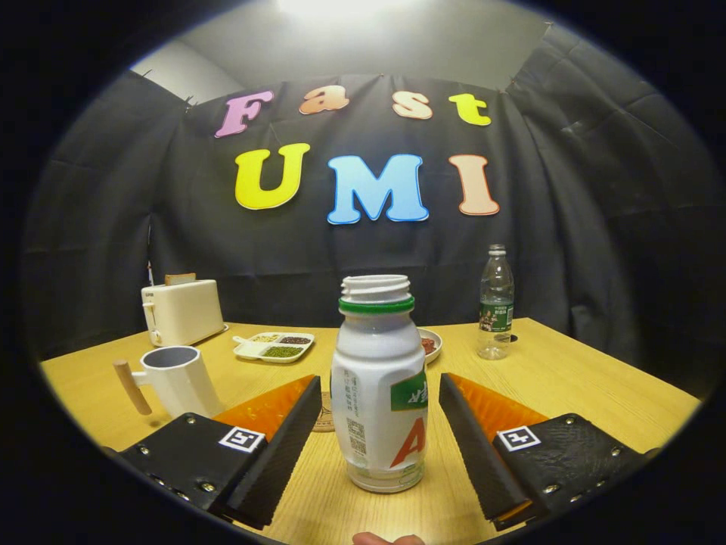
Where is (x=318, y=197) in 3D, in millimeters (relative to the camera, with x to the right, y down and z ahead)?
(-158, -299, 826)

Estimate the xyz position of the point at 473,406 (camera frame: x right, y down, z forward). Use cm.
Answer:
(5.2, 7.4, 9.4)

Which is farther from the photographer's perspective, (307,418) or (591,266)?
(591,266)

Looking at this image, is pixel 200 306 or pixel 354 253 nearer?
pixel 200 306

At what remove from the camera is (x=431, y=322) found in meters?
0.795

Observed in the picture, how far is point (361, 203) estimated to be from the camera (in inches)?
31.89

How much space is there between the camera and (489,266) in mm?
395

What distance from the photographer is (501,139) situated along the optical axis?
76.9cm

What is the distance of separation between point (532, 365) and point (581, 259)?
63.3 centimetres

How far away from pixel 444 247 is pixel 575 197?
59.9 cm

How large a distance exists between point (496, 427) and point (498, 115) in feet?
4.118

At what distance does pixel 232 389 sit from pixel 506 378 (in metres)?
0.421

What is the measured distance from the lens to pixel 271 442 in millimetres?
69

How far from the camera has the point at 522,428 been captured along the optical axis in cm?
6.1

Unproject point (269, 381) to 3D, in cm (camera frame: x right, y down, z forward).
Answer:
(-14.9, 19.2, 33.3)

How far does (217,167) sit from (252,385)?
103.2 cm

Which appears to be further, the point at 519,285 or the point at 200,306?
the point at 519,285

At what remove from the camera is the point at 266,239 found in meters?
0.842

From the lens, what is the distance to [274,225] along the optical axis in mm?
840

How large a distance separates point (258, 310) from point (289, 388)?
80.4 centimetres

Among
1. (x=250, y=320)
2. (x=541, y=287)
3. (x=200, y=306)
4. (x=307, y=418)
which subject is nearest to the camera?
(x=307, y=418)

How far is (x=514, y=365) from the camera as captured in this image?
0.341 m

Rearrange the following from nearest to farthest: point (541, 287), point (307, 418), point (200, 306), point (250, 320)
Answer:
point (307, 418)
point (200, 306)
point (541, 287)
point (250, 320)
